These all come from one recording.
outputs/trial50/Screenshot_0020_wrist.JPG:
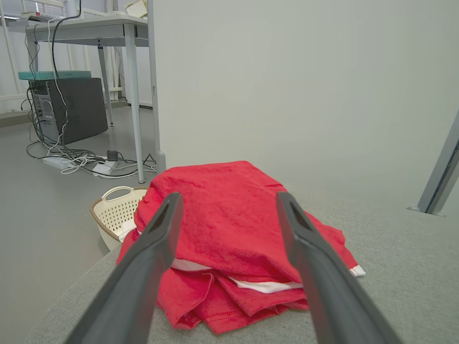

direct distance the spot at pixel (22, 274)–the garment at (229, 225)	842 mm
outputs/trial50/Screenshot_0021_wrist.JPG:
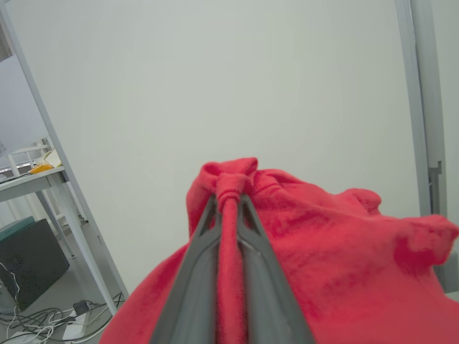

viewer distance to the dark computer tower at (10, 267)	1301 mm
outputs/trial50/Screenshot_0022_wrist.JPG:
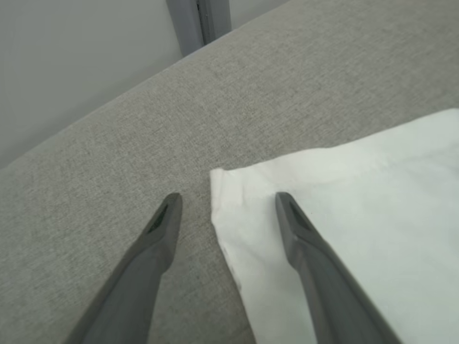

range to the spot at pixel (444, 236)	95 mm
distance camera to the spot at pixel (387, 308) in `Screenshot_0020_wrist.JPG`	218 mm
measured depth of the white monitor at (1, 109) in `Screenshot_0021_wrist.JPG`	921 mm
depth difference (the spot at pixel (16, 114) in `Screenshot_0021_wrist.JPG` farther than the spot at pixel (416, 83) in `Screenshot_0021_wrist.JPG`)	387 mm
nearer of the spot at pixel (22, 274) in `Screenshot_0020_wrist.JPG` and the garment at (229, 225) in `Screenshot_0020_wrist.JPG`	the garment at (229, 225) in `Screenshot_0020_wrist.JPG`
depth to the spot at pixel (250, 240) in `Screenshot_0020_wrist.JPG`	237 mm
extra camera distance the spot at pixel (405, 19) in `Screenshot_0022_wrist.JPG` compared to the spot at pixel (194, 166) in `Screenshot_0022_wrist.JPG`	33 mm
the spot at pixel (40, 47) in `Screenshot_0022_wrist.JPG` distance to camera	307 mm
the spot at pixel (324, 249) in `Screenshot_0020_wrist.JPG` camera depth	72 mm
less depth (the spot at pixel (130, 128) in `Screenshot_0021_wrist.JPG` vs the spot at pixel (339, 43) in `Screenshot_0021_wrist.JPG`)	the spot at pixel (339, 43) in `Screenshot_0021_wrist.JPG`
